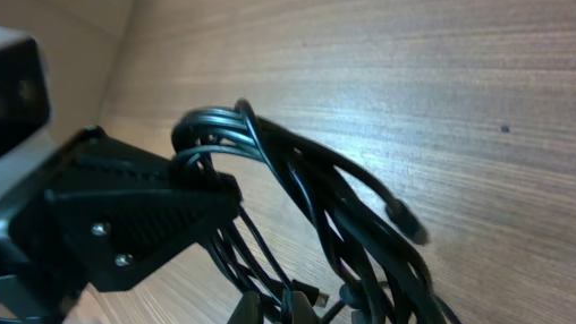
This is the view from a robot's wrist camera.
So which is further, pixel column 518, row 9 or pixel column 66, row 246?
Pixel column 518, row 9.
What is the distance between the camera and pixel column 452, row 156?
10.7 inches.
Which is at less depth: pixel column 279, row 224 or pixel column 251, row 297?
Pixel column 251, row 297.
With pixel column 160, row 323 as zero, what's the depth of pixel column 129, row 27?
12.9 inches.
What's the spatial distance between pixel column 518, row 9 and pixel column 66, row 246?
12.5 inches.
